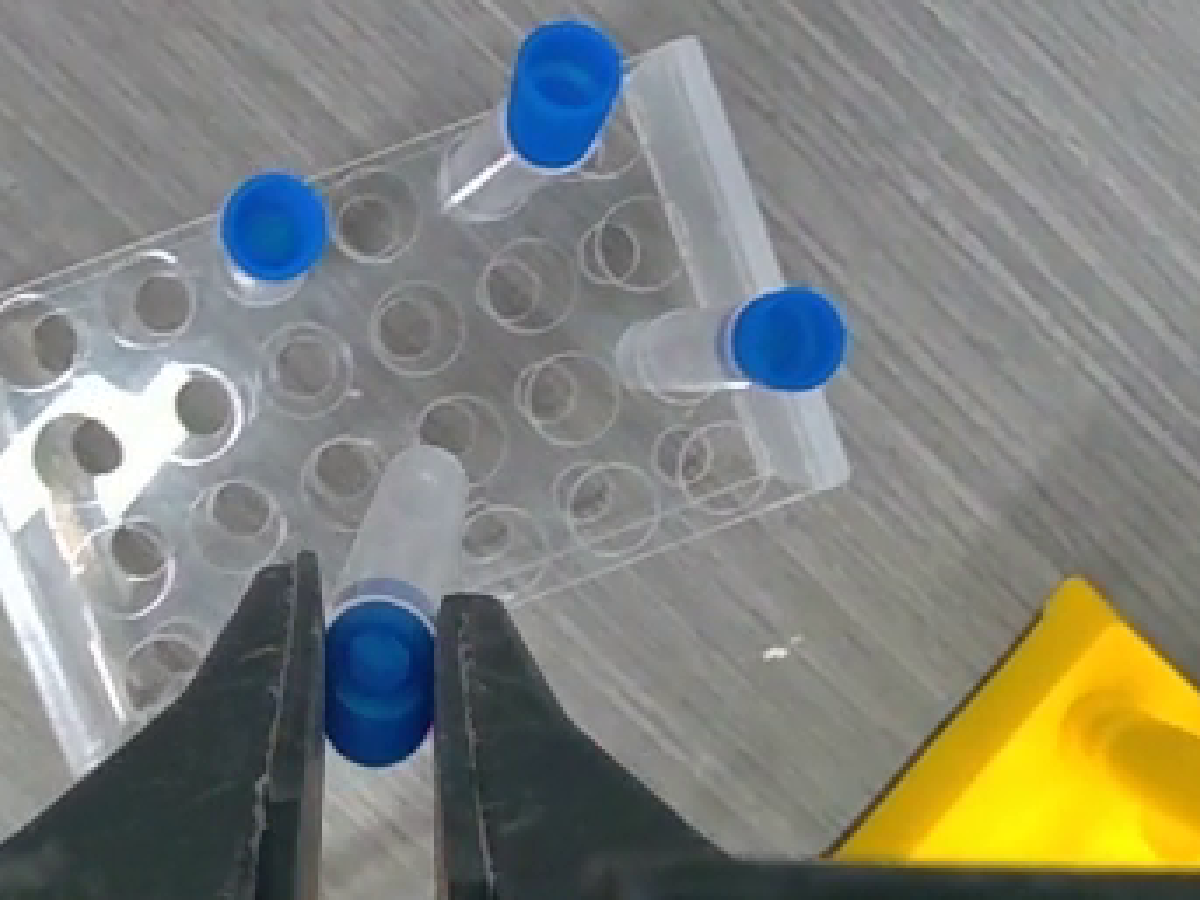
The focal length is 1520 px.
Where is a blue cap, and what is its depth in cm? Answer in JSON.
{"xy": [565, 75], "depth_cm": 17.7}
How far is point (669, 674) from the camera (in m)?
0.278
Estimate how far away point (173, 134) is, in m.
0.265
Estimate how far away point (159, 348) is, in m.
0.255
